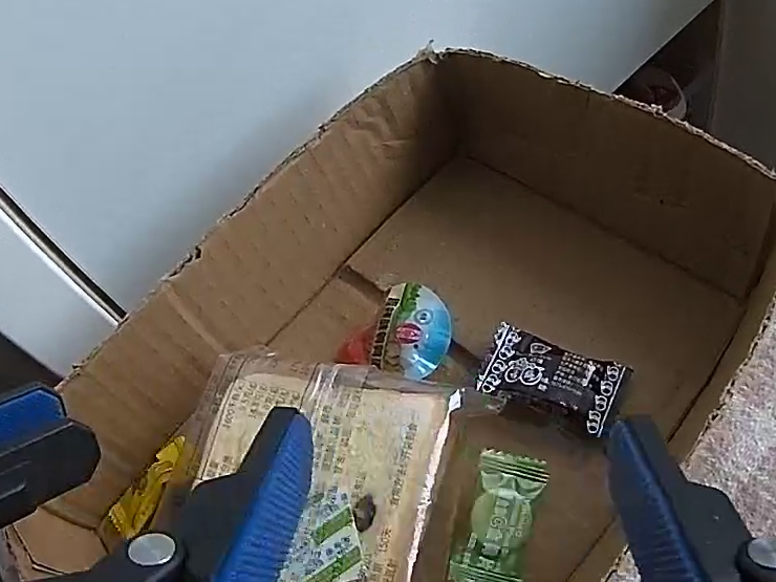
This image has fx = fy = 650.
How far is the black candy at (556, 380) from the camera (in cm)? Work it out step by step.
True size: about 5.0 cm
Endpoints: (487, 352), (618, 406)
Size in the image = sqrt((618 - 487)^2 + (406 - 352)^2) = 142 px
Depth = focal length * true size / size in the image = 650 * 5.0 / 142 = 22.9 cm
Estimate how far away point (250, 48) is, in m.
0.255
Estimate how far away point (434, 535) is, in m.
0.203
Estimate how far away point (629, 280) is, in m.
0.247
